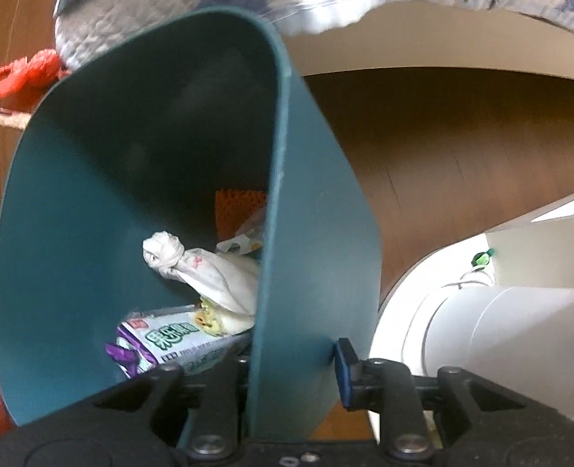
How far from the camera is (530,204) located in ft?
1.704

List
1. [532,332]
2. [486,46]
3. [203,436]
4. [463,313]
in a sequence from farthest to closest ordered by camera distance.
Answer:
[463,313]
[486,46]
[532,332]
[203,436]

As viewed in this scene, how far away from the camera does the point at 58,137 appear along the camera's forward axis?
179mm

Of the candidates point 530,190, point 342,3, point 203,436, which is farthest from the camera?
point 530,190

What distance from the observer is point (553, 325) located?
0.730 ft

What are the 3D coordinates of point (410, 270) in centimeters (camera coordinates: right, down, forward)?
(16.3, 4.8, 43.3)

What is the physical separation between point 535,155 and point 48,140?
0.741 metres

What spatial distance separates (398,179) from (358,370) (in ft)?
1.346

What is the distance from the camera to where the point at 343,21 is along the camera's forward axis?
135 mm

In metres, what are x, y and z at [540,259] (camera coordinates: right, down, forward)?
(0.331, 0.028, 0.361)

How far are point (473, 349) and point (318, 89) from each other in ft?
1.300

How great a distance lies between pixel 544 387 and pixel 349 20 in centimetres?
30.1

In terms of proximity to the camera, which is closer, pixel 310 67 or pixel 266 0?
pixel 266 0

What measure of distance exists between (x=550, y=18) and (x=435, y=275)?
1.146 feet

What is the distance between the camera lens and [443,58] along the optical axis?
0.300m

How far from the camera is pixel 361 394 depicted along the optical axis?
0.296 ft

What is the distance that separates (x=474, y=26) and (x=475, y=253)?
31.9cm

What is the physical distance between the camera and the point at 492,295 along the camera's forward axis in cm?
34.3

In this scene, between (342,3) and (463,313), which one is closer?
(342,3)

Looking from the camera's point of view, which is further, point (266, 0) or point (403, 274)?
point (403, 274)

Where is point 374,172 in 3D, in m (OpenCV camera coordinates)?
(0.119, -0.086, 0.461)

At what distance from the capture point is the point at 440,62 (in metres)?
0.310

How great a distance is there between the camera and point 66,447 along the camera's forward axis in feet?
0.146
